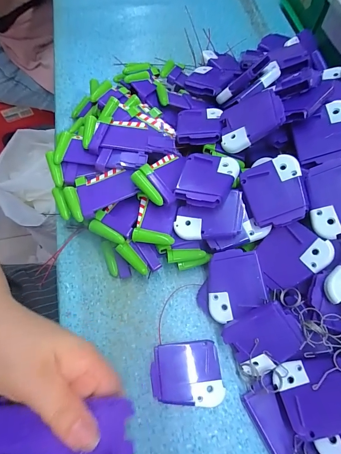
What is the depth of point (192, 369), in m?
0.247
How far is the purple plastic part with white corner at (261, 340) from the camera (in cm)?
23.8
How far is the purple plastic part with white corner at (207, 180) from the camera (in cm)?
26.6
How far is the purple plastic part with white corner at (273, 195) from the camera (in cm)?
25.5
